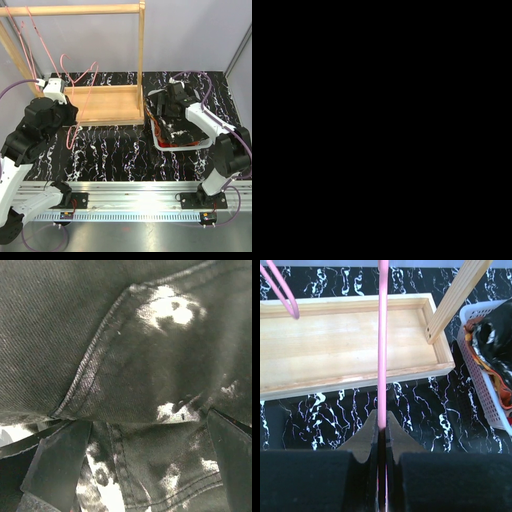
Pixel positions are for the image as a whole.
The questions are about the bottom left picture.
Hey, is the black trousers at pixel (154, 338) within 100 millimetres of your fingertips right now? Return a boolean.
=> True
